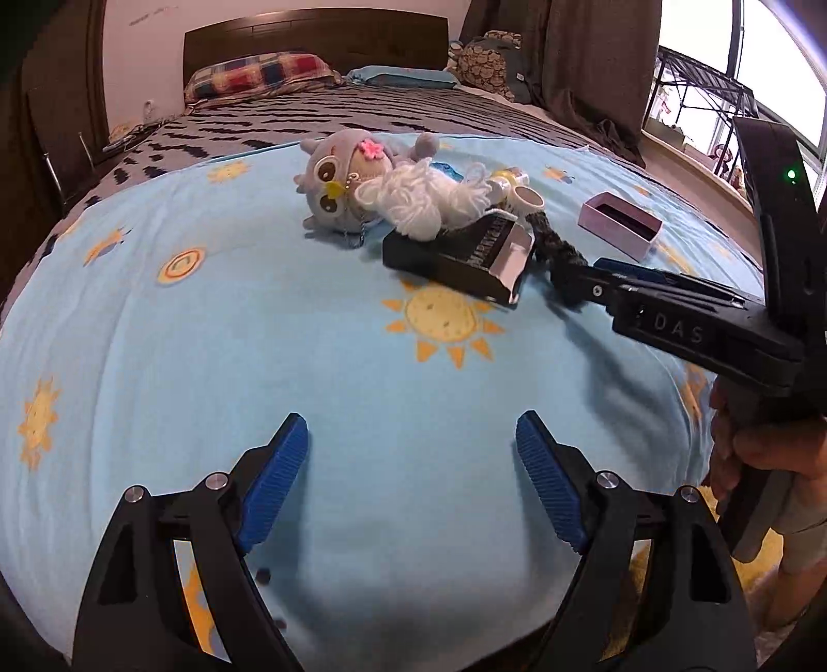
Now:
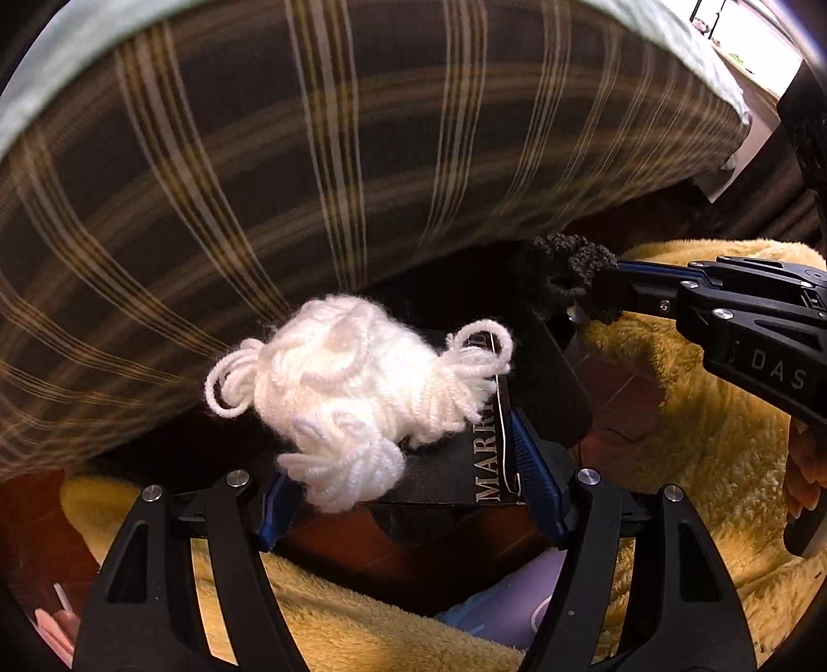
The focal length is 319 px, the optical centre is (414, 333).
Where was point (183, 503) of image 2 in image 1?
on the gripper
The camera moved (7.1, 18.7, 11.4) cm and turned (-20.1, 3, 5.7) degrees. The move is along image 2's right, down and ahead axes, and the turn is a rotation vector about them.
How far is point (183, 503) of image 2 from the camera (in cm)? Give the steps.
Same point in image 1: it moves with the camera, so can't triangulate
Depth by eye ≈ 6.1 cm
